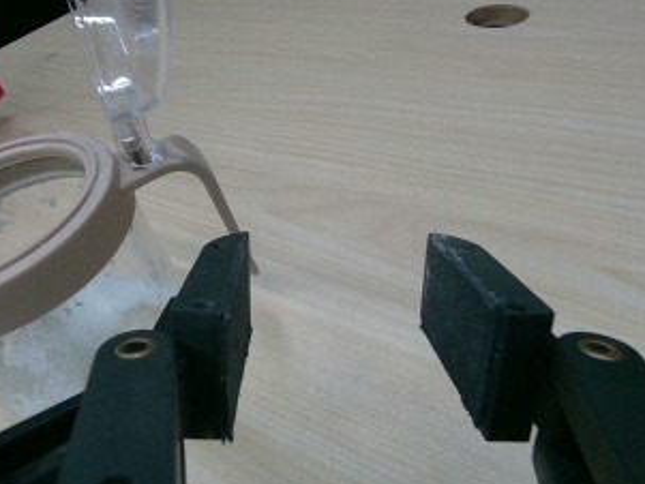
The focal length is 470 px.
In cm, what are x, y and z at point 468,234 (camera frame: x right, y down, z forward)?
(6.8, -0.4, 22.4)

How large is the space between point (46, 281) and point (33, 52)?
20.67 inches

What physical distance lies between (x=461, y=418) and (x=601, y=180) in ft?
0.486

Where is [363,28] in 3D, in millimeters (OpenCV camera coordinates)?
(36, -189, 413)

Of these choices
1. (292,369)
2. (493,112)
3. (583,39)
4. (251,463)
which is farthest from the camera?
(583,39)

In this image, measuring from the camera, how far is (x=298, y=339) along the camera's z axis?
19.6 cm

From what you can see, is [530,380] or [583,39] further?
[583,39]

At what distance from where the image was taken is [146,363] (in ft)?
0.208

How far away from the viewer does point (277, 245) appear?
0.237 m

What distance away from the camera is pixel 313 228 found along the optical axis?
0.242m

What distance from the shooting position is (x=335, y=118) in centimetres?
31.4

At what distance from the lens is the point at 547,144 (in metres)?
0.263

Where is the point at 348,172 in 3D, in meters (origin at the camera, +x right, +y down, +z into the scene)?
(0.014, -0.040, 0.270)

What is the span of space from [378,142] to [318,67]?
12.2cm

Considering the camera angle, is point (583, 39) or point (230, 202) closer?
point (230, 202)

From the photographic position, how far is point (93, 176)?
0.445ft

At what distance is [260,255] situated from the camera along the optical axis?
0.233 m

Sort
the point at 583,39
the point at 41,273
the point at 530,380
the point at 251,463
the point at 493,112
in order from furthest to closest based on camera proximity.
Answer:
the point at 583,39, the point at 493,112, the point at 251,463, the point at 41,273, the point at 530,380

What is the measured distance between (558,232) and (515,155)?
61 mm

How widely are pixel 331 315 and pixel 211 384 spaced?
5.22 inches

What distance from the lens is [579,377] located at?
0.209 ft

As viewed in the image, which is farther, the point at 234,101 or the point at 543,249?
the point at 234,101

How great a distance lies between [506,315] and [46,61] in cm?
56.8
